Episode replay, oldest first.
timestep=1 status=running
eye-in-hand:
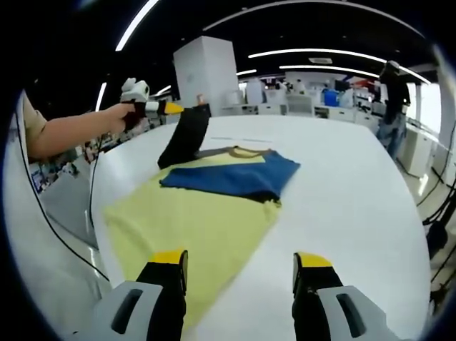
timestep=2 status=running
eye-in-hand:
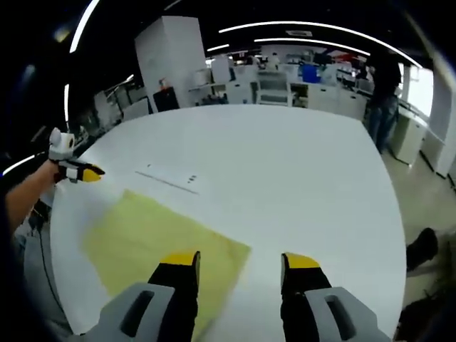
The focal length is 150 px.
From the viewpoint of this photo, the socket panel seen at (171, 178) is 35.4 cm away.
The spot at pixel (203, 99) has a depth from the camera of 239.4 cm.
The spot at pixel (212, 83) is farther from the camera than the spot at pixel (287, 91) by 40.2 cm.
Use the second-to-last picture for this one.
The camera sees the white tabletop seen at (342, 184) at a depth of 23.6 cm.
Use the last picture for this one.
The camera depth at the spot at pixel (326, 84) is 143.4 cm.
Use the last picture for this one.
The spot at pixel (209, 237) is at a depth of 22.5 cm.
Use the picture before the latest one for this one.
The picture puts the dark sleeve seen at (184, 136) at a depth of 37.2 cm.
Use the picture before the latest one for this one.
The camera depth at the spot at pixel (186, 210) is 25.5 cm.
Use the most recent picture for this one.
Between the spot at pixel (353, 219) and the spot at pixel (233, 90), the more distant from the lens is the spot at pixel (233, 90).
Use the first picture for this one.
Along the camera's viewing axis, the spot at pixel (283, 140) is 49.9 cm out.
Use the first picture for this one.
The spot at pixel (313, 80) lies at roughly 475.5 cm from the camera.
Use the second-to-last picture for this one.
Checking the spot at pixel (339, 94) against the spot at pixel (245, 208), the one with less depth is the spot at pixel (245, 208).
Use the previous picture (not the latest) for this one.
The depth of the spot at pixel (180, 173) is 38.4 cm.
